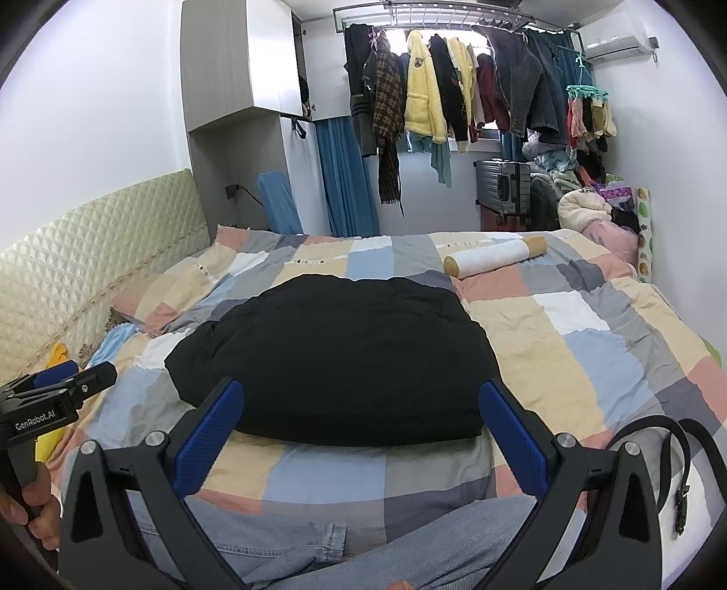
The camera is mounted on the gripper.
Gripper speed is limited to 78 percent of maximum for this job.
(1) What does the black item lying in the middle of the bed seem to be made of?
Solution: Soft fabric
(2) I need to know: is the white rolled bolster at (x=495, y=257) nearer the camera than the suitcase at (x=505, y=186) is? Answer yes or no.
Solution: yes
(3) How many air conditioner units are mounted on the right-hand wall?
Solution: One
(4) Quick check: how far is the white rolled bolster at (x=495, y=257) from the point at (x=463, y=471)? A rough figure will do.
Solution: My estimate is 65 cm.
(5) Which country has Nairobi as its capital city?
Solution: Nairobi is the capital of Kenya.
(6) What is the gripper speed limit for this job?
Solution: 78 percent of maximum
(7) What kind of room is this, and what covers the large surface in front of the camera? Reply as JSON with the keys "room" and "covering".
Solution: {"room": "bedroom", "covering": "multicoloured patchwork-patterned bedding"}
